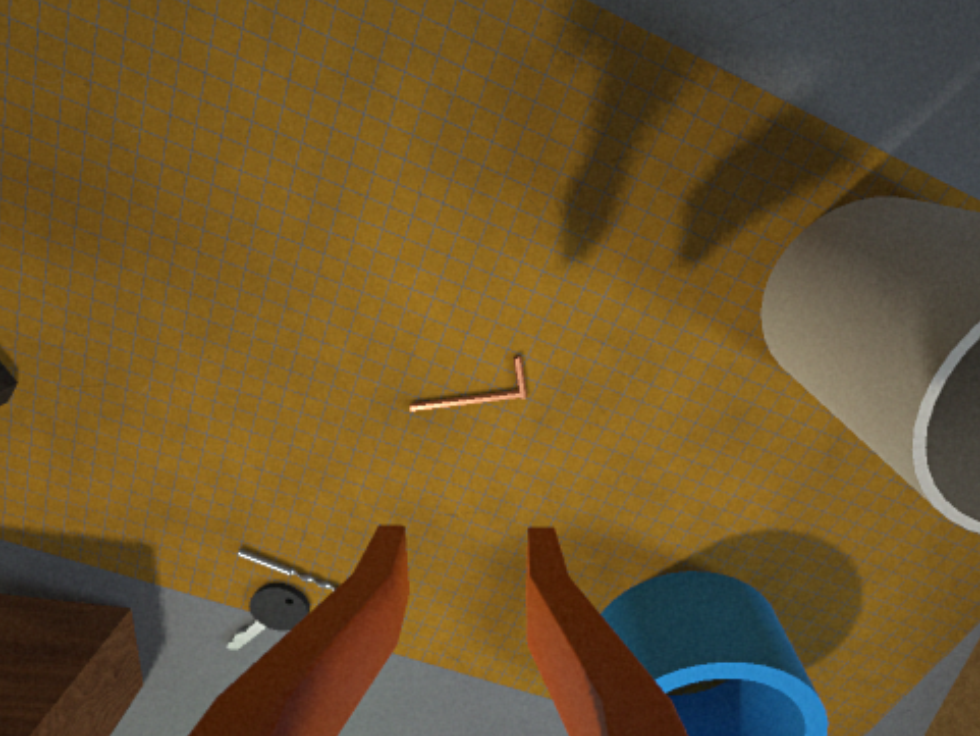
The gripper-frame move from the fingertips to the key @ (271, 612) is 10.4 cm left, 11.1 cm down and 9.3 cm forward.
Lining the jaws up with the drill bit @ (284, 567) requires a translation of 9.4 cm left and 8.4 cm down.
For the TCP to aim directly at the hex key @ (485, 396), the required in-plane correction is 0.1 cm right and 0.4 cm up.
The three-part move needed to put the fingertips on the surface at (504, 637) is 0.7 cm right, 13.1 cm down and 9.6 cm forward.
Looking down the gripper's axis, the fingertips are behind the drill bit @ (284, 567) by 9.3 cm.
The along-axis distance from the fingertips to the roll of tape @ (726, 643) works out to 5.5 cm.
